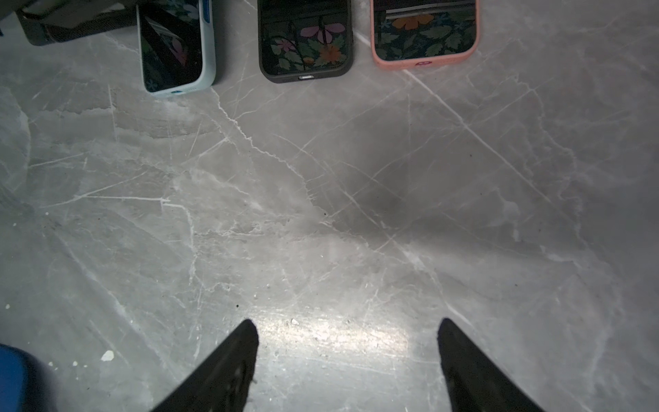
Depth-wise, along the approach, the pink case at (426, 62) lies in front of the fingers by 12.7 cm.
To bring the jaws onto the black case at (333, 72) vertically in the wrist view, the gripper should travel 9.0 cm up.
Along the tool axis, the phone at (175, 23) sits beyond the tool tip by 16.8 cm.
To be aimed dead at the phone at (175, 23), I should move in my camera view up.
